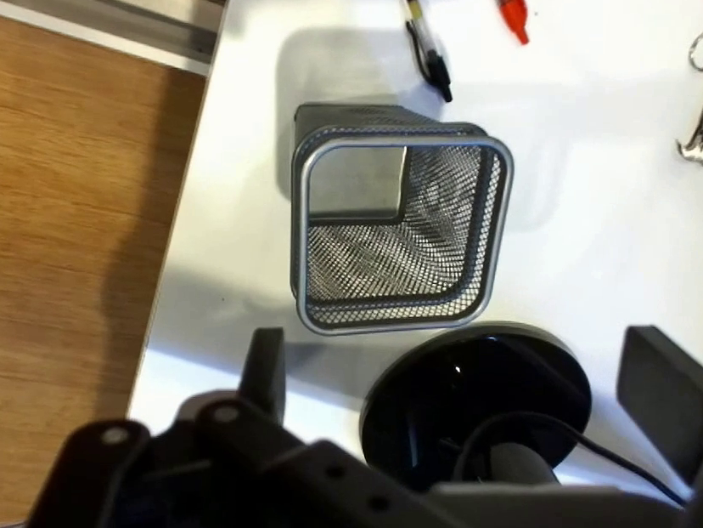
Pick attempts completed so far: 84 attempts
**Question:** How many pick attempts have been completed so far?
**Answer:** 84 pick attempts have been completed so far.

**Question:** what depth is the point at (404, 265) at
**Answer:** Approx. 0.349 m.

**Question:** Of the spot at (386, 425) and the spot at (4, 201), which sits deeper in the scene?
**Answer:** The spot at (4, 201).

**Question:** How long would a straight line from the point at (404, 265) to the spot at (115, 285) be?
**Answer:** Approx. 0.975 m.

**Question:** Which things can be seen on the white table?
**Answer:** Mesh container, pen, red-tipped object, round black base with a cable, metallic objects at the edge

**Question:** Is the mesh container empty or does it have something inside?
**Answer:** The mesh container is empty.

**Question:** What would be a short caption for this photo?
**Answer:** Robot gripper above a cluttered white desk

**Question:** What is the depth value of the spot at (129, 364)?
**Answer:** Approx. 1.278 m.

